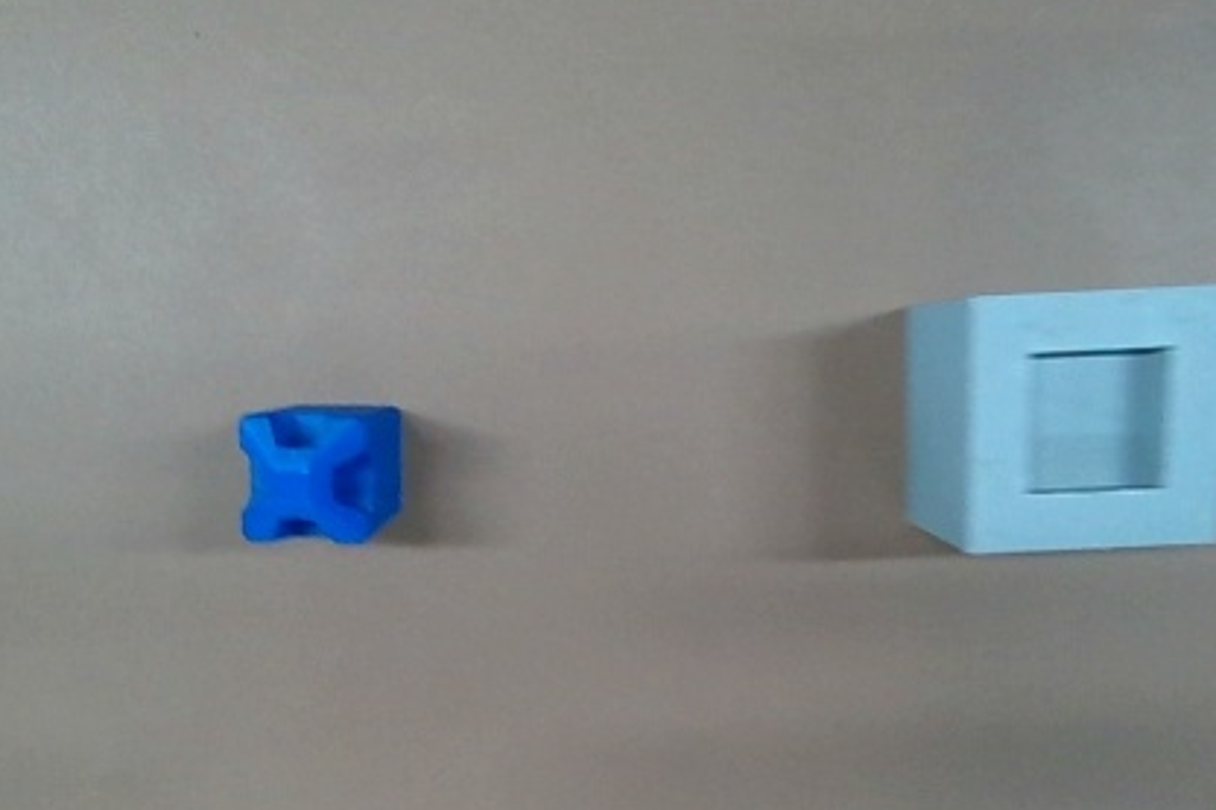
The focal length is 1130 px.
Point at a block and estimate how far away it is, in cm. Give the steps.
Location: (1065, 413)
Endpoints: (1069, 293), (1077, 547)
Span in the image = √((1077 - 1069)² + (547 - 293)²) = 254 px
Real span ≈ 8.9 cm
Distance from the camera = focal length · real span / span in the image = 1130 · 8.9 / 254 = 39.6 cm
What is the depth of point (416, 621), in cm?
48.9
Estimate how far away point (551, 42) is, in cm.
44.5
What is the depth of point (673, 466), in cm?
47.5
